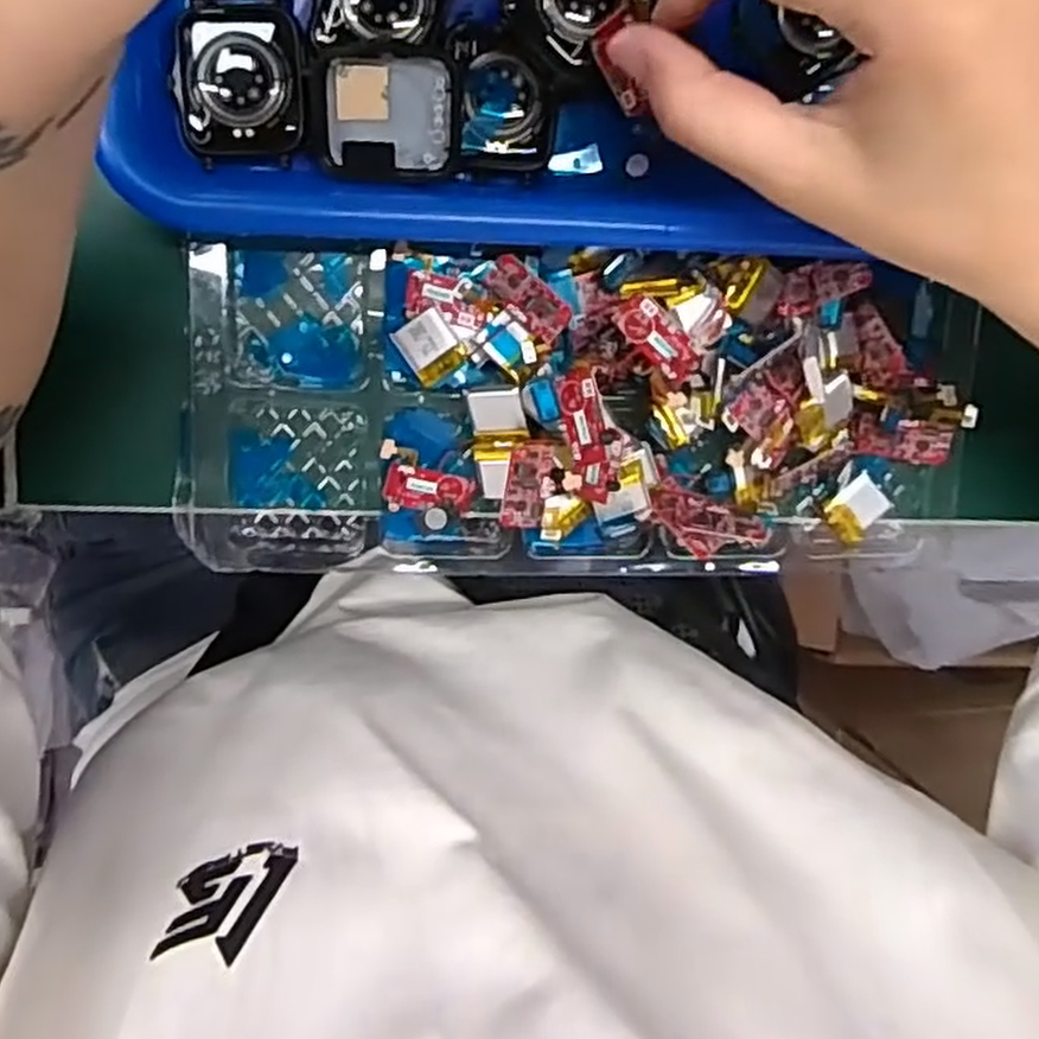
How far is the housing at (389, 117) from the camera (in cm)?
26.1
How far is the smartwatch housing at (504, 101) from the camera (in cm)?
26.4
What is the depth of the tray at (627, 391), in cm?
29.5
